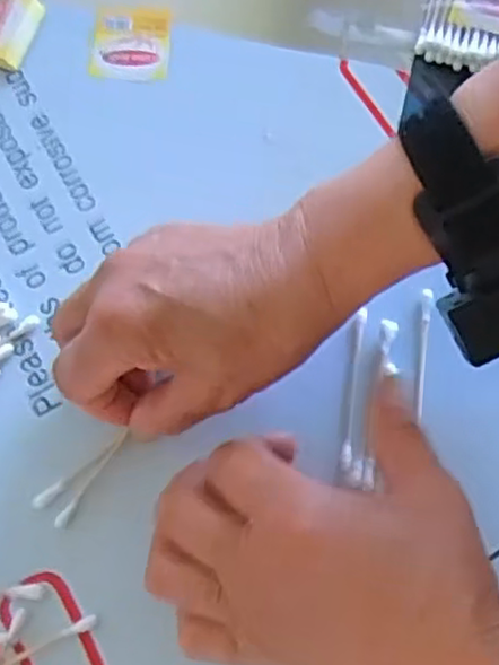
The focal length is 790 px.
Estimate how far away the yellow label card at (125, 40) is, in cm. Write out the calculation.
Opposite edges: (91, 44), (170, 44)
Actual size ≈ 4.1 cm
Size in the image = 170 − 91 = 79 px
Distance = focal length × actual size / size in the image = 790 × 4.1 / 79 = 41.0 cm
